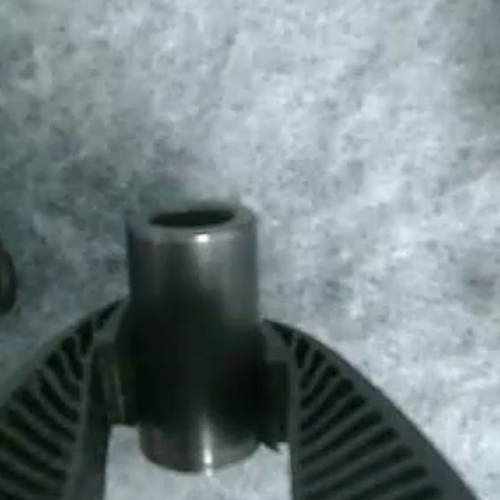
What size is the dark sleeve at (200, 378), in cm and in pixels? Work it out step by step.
Real size: about 4.2 cm
Opposite edges: (200, 205), (200, 472)
Apparent size = 472 - 205 = 267 px
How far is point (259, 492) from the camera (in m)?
0.132
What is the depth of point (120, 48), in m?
0.143
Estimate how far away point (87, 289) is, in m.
0.139
